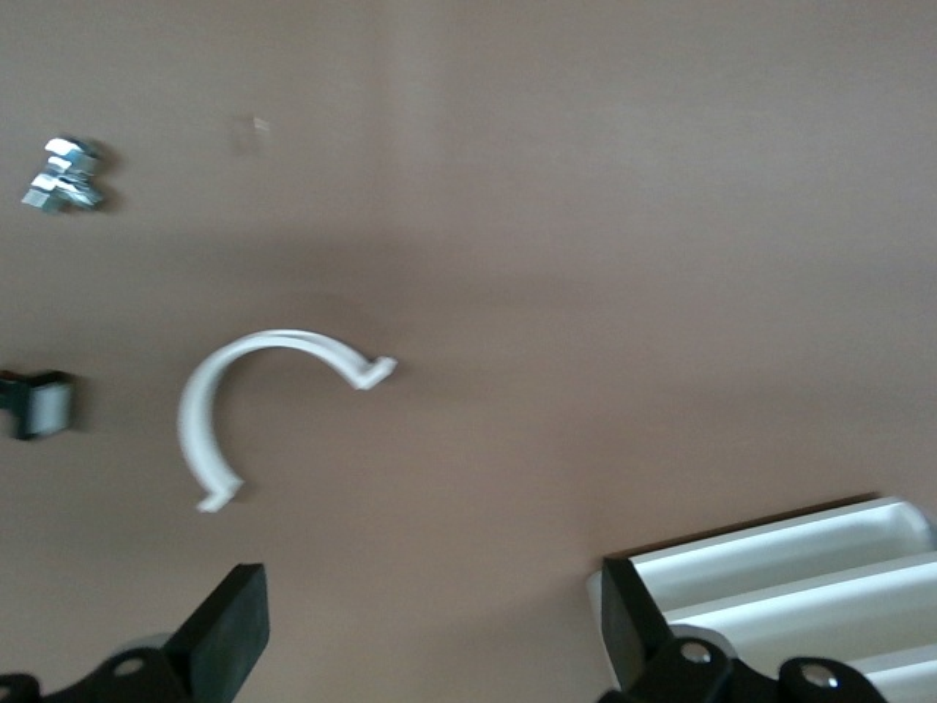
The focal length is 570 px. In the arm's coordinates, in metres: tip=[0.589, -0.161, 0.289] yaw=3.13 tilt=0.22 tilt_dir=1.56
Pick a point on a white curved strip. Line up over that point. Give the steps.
White curved strip: at (362, 374)
Going straight down, the gripper lands at: (459, 325)
Offset right in the image ≈ -0.075 m
Offset up in the image ≈ -0.032 m
Image right, in the arm's axes = (cos(yaw), sin(yaw)) = (cos(3.13), sin(3.13)) = (-1.000, 0.012)
Image up, in the arm's axes = (-sin(yaw), cos(yaw)) = (-0.012, -1.000)
Move = offset right × image right + offset up × image up = -0.075 × (-1.000, 0.012) + (-0.032) × (-0.012, -1.000) = (0.075, 0.031) m
Target = tip + move = (0.589, -0.161) + (0.075, 0.031) = (0.664, -0.130) m
Length of the move = √(0.075² + 0.031²) = 0.081 m
Already lined up (within 0.02 m)? 0.081 ≥ 0.02, so no
